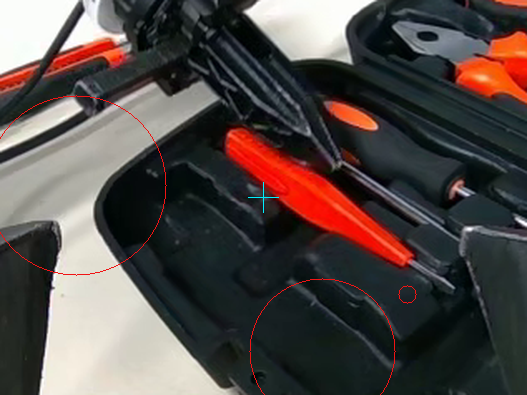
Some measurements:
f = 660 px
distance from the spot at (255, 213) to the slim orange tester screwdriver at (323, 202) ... 1.1 inches
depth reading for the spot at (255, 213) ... 10.4 inches
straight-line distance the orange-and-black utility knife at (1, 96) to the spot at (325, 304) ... 9.1 inches
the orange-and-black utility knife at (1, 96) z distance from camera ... 14.4 inches
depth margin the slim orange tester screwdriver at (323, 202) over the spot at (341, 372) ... 1.7 inches
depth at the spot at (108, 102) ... 9.5 inches
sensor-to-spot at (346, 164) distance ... 10.7 inches
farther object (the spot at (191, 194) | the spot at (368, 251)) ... The spot at (191, 194)
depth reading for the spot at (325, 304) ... 9.4 inches
